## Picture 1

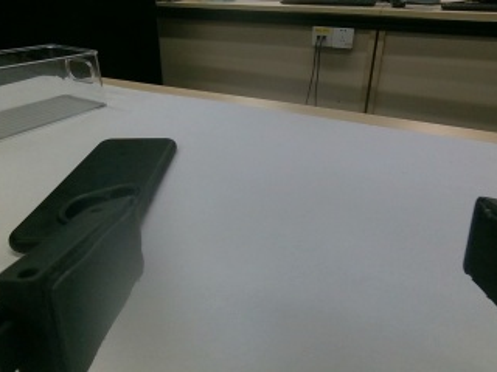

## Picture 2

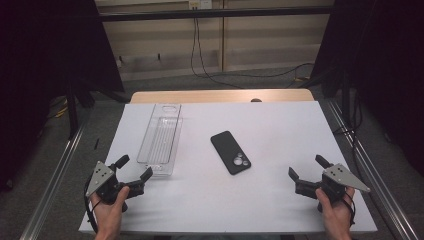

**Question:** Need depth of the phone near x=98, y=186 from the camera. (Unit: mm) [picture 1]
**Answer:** Approx. 272 millimetres.

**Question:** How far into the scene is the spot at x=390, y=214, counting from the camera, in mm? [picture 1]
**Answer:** Approx. 249 millimetres.

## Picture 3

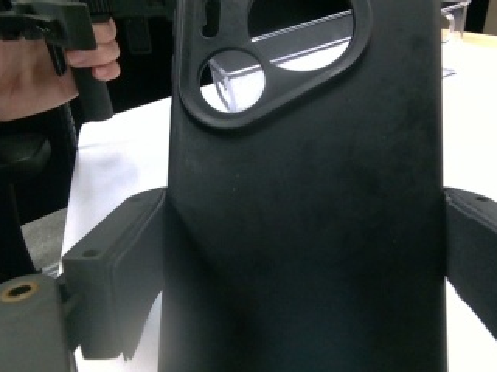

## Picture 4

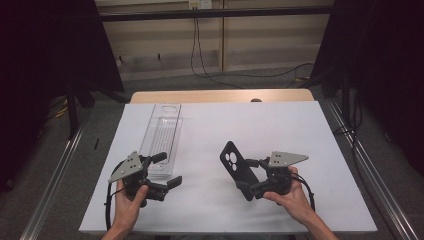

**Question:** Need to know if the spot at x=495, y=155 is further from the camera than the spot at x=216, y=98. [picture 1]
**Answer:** No.

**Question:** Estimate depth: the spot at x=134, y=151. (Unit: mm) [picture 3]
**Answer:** Approx. 382 millimetres.

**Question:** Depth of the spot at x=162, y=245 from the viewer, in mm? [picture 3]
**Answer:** Approx. 83 millimetres.

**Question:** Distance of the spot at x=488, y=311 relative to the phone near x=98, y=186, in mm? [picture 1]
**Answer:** Approx. 273 millimetres.

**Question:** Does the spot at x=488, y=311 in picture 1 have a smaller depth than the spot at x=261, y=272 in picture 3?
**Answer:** No.

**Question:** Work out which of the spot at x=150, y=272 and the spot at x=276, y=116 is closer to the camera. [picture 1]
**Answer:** The spot at x=150, y=272.

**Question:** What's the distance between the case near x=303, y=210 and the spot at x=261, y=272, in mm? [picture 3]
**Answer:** Approx. 18 millimetres.

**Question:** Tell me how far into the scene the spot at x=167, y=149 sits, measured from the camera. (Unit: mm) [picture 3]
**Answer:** Approx. 367 millimetres.

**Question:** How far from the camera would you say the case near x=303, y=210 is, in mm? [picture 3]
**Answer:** Approx. 79 millimetres.

